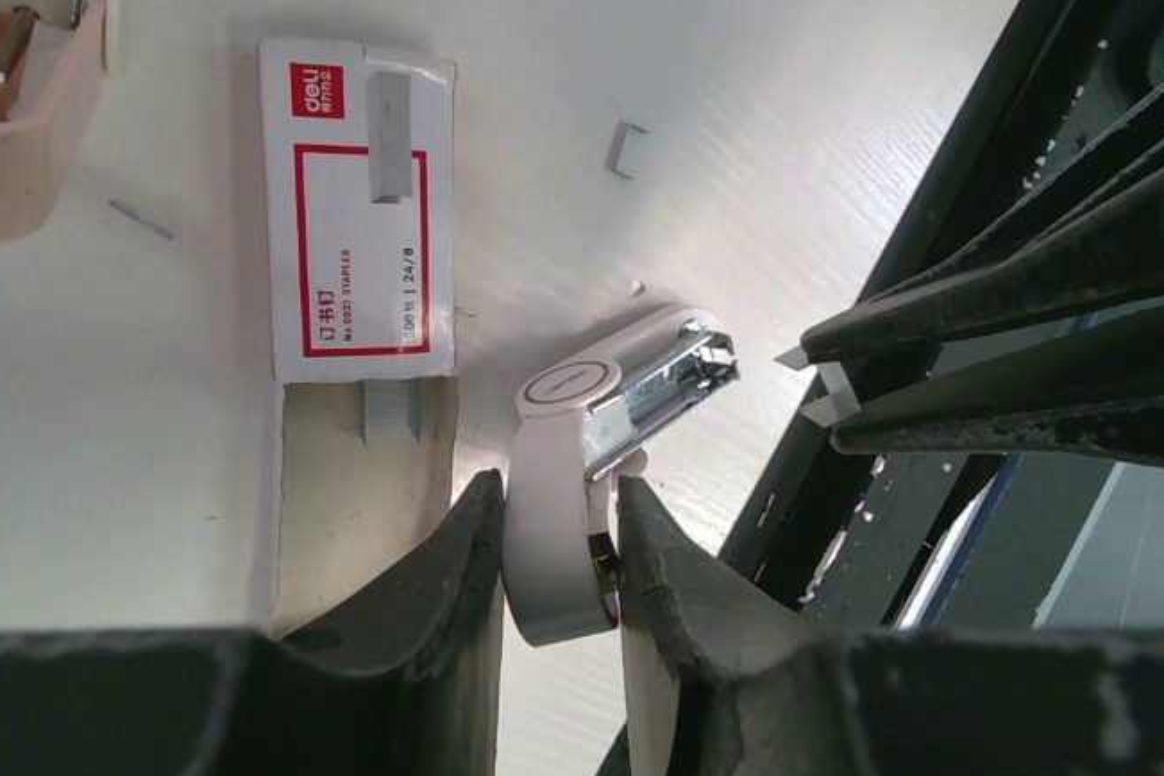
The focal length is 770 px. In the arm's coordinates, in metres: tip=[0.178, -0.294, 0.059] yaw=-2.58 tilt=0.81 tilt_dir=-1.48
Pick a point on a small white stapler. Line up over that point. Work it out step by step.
Small white stapler: at (598, 404)
Going straight down, the gripper lands at: (563, 491)
Gap right in the picture ≈ 0.015 m
Gap up in the picture ≈ 0.013 m
Picture right, in the arm's axes = (cos(yaw), sin(yaw)) = (cos(-2.58), sin(-2.58)) = (-0.846, -0.533)
Picture up, in the arm's axes = (-sin(yaw), cos(yaw)) = (0.533, -0.846)
Move = gap right × picture right + gap up × picture up = 0.015 × (-0.846, -0.533) + 0.013 × (0.533, -0.846) = (-0.006, -0.019) m
Goal = tip + move = (0.178, -0.294) + (-0.006, -0.019) = (0.172, -0.313) m
Distance to move = √((-0.006)² + (-0.019)²) = 0.01992 m
Already lined up (within 0.02 m)? 0.01992 < 0.02, so yes
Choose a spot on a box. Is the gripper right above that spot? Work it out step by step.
Box: at (354, 99)
Going straight down, the gripper lands at: (563, 491)
Gap right in the picture ≈ -0.030 m
Gap up in the picture ≈ 0.076 m
Picture right, in the arm's axes = (cos(yaw), sin(yaw)) = (cos(-2.58), sin(-2.58)) = (-0.846, -0.533)
Picture up, in the arm's axes = (-sin(yaw), cos(yaw)) = (0.533, -0.846)
Move = gap right × picture right + gap up × picture up = -0.030 × (-0.846, -0.533) + 0.076 × (0.533, -0.846) = (0.066, -0.048) m
Goal = tip + move = (0.178, -0.294) + (0.066, -0.048) = (0.244, -0.342) m
Distance to move = √(0.066² + (-0.048)²) = 0.082 m
Lined up (within 0.02 m)? 0.082 ≥ 0.02, so no
